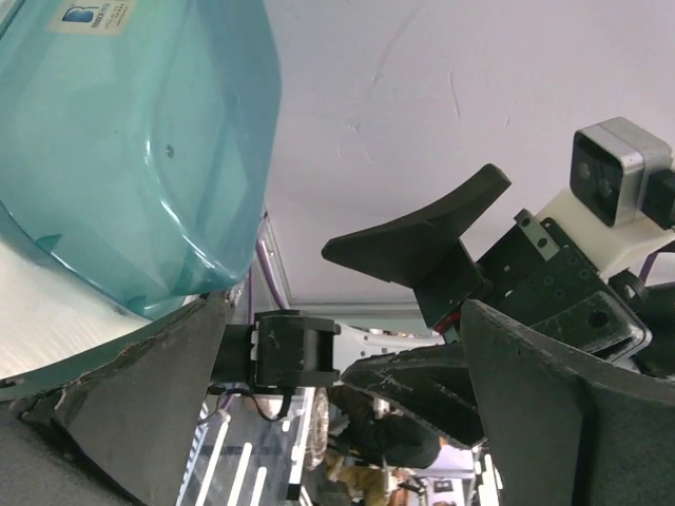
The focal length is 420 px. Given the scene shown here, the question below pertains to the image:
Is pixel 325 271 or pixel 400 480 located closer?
pixel 325 271

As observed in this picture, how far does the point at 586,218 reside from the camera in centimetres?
21.7

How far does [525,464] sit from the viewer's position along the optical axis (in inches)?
3.76

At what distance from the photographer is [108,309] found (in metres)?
0.31

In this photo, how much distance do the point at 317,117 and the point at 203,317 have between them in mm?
501

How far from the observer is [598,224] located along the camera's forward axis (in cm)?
21.1

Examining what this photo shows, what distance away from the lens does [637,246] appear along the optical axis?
195 millimetres

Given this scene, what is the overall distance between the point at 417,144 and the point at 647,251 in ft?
1.41

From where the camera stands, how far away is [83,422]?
0.07 meters

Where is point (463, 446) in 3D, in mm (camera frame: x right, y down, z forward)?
(62, 94, 203)

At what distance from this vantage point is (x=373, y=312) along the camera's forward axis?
2.727 feet

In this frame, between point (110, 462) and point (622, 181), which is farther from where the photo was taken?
point (622, 181)

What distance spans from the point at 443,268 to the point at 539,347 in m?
0.19

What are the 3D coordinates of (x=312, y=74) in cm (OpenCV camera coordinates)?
(-3.3, -24.3, 54.6)

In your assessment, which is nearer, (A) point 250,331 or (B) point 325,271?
(A) point 250,331

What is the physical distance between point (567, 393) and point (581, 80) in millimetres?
563

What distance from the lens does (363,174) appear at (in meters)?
0.64

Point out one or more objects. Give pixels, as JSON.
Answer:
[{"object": "tub", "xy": [158, 137]}]
